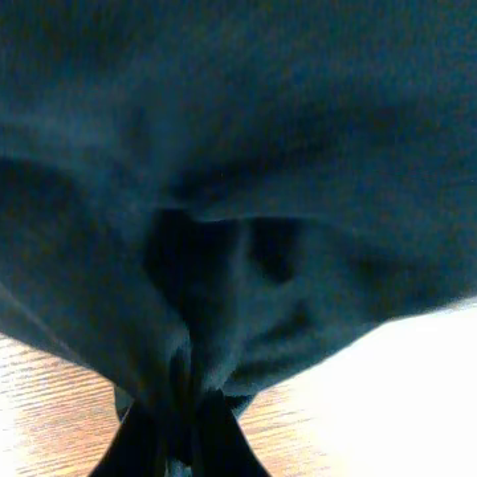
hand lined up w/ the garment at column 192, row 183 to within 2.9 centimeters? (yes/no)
no
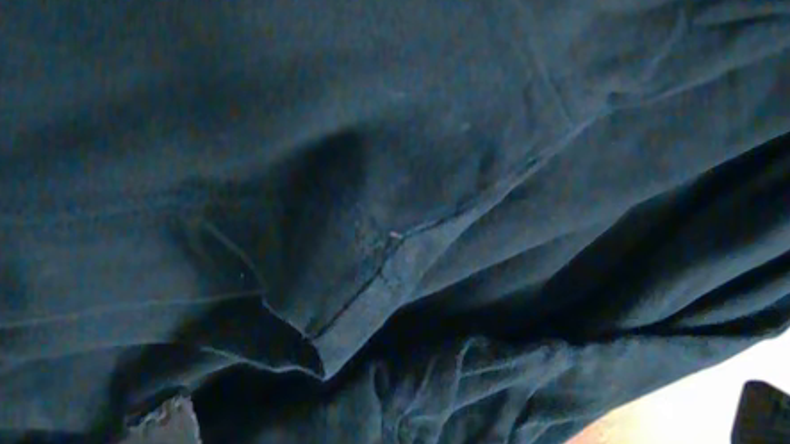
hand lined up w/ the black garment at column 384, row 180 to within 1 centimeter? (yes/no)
no
